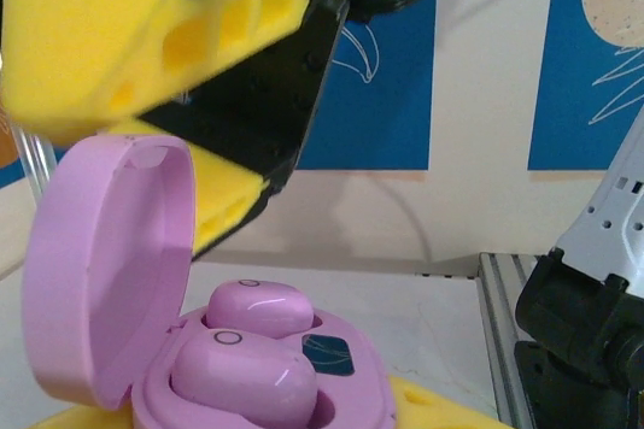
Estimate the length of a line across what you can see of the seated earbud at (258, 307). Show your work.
True size ≈ 2.0 cm
Edges: (210, 299), (312, 317)
Size in pixels = √((312 − 210)² + (317 − 299)²) = 104 px
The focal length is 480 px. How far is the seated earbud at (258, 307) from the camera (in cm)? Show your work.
Depth = focal length × true size / size in pixels = 480 × 2.0 / 104 = 9.2 cm
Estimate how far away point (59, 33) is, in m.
0.076
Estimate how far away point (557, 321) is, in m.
0.339
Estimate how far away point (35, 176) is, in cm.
83.8
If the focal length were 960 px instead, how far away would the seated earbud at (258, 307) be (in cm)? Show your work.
Depth = focal length × true size / size in pixels = 960 × 2.0 / 104 = 18.5 cm
